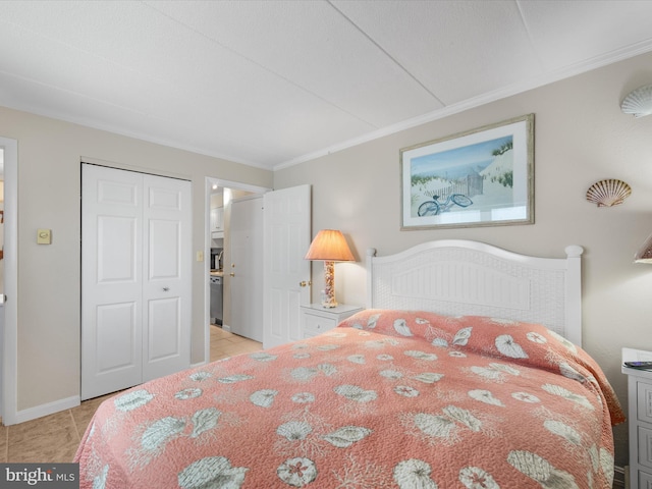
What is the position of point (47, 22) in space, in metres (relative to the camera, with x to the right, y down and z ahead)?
(-1.36, -1.08, 1.52)

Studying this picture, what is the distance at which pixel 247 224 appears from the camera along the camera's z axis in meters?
4.57

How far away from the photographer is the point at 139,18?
4.92 ft

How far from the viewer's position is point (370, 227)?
9.88ft

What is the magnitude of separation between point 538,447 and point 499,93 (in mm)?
2187

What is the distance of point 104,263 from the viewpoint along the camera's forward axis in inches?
109

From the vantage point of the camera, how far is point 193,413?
1.09 m

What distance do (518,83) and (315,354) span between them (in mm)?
2199

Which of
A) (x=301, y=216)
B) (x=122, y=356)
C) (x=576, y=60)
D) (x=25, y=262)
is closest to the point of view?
(x=576, y=60)

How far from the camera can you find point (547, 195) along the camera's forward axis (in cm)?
204

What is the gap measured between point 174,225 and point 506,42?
3073 mm

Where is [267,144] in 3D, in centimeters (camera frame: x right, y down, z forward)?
(-61, -104, 322)

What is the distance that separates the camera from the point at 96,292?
2709mm

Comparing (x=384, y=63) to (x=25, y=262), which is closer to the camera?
(x=384, y=63)

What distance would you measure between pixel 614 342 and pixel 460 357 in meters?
0.93

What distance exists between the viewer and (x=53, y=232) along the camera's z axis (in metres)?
2.49

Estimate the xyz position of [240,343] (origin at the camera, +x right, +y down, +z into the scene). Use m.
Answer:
(-1.18, 1.38, 4.31)

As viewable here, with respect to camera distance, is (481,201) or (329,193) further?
(329,193)

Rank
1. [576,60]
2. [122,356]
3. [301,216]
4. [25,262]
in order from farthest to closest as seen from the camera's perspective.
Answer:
[301,216] > [122,356] > [25,262] > [576,60]

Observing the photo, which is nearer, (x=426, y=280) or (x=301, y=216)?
(x=426, y=280)

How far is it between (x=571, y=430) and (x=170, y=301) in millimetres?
3193

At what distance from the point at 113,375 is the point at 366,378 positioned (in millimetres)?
2569

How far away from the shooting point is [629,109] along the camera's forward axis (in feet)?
5.69
